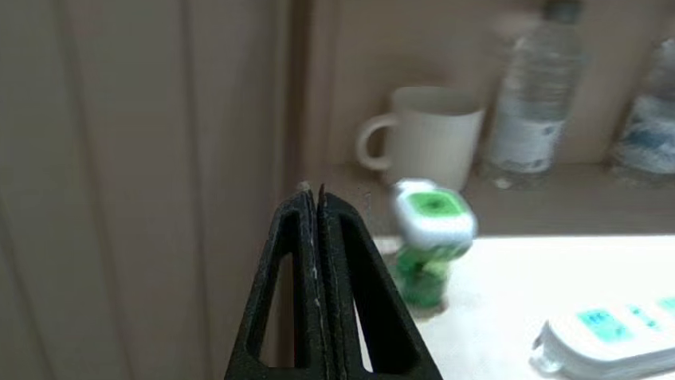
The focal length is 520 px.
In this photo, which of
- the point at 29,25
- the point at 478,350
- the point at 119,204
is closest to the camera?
the point at 478,350

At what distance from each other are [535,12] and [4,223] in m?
0.63

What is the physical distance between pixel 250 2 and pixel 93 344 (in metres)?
0.51

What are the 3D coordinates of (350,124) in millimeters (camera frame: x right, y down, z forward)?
(11, -71, 586)

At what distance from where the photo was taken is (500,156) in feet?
1.90

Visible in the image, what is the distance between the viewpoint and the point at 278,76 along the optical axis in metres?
0.57

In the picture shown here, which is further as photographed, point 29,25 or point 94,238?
point 94,238

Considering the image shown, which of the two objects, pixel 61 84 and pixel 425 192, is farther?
pixel 61 84

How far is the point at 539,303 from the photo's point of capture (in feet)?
1.38

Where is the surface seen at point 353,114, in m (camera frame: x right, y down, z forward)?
(0.014, -0.081, 0.583)

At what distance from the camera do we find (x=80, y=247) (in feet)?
2.02

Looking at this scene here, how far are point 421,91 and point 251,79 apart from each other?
18.0cm

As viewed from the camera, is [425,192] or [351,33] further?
[351,33]

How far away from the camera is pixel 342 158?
603mm

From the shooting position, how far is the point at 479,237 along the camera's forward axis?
498 millimetres

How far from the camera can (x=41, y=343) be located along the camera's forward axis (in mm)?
669

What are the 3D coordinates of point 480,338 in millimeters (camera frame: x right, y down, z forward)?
(98, 105, 375)

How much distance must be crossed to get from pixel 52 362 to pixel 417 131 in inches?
23.38

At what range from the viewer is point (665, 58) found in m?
0.57

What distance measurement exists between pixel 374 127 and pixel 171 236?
29.3 cm

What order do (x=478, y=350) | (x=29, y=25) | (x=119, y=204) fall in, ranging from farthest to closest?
1. (x=119, y=204)
2. (x=29, y=25)
3. (x=478, y=350)

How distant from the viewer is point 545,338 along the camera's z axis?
0.37 metres

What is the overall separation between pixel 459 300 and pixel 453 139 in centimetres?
17.2
